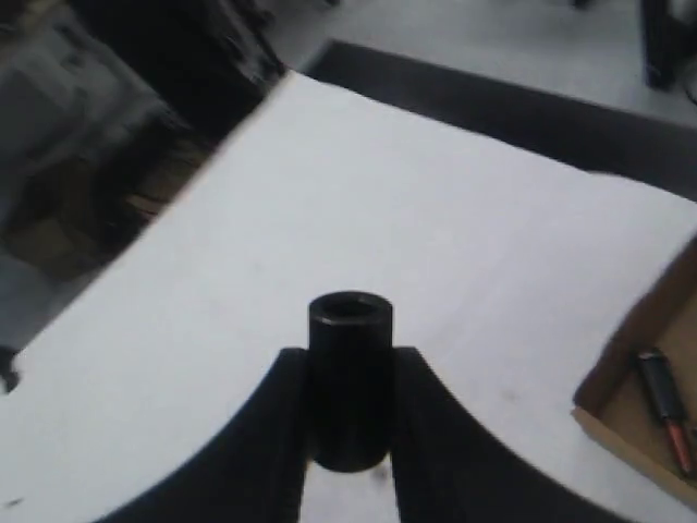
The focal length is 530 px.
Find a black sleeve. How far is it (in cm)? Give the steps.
Position in the image: (349, 328)
Opposite edges: (350, 291), (350, 472)
Size in pixels = 472 - 291 = 181 px
Physical size ≈ 3.6 cm
Distance from the camera = focal length × physical size / size in pixels = 530 × 3.6 / 181 = 10.5 cm
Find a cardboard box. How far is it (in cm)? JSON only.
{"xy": [623, 412], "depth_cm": 31.7}
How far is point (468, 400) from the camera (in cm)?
36.0
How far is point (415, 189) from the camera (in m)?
0.48
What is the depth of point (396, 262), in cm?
44.7
